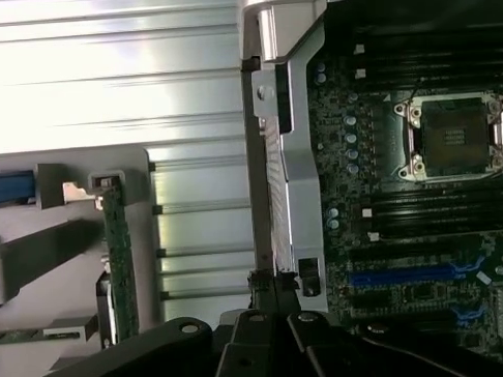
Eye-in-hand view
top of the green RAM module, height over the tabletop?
It reaches 0.074 m.
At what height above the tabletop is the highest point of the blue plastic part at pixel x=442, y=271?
Its top is 0.019 m up.
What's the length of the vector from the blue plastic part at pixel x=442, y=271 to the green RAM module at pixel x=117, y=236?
approx 0.276 m
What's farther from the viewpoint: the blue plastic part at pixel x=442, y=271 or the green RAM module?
It would be the blue plastic part.
